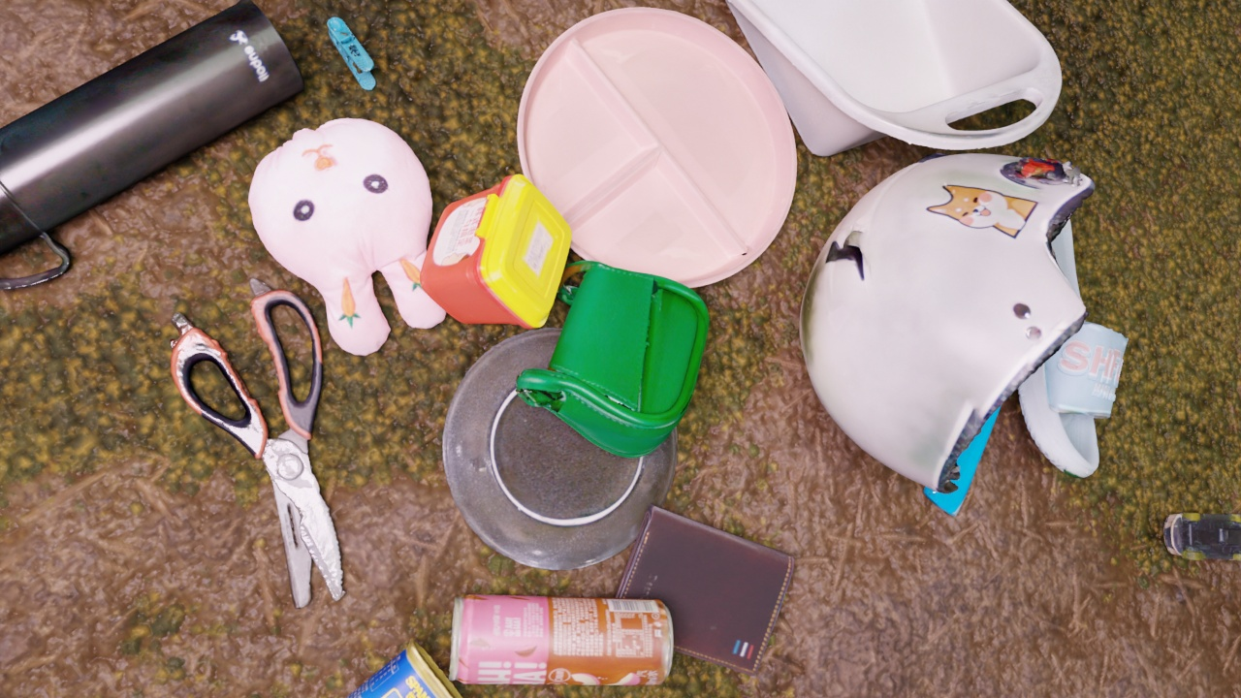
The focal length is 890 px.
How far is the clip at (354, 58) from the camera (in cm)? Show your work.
Edges: (330, 17), (374, 86)
True size ≈ 6.0 cm
Apparent size = √((374 − 330)² + (86 − 17)²) = 82 px
Distance = focal length × true size ÷ apparent size = 890 × 6.0 ÷ 82 = 65.1 cm
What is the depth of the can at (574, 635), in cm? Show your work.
Edges: (451, 638), (674, 643)
True size ≈ 15.1 cm
Apparent size = √((674 − 451)² + (643 − 638)²) = 223 px
Distance = focal length × true size ÷ apparent size = 890 × 15.1 ÷ 223 = 60.3 cm
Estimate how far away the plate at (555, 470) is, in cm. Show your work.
Edges: (460, 382), (636, 537)
True size ≈ 17.1 cm
Apparent size = √((636 − 460)² + (537 − 382)²) = 235 px
Distance = focal length × true size ÷ apparent size = 890 × 17.1 ÷ 235 = 64.8 cm
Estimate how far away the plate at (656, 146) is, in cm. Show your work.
Edges: (518, 146), (795, 146)
True size ≈ 21.9 cm
Apparent size = 795 − 518 = 277 px
Distance = focal length × true size ÷ apparent size = 890 × 21.9 ÷ 277 = 70.4 cm
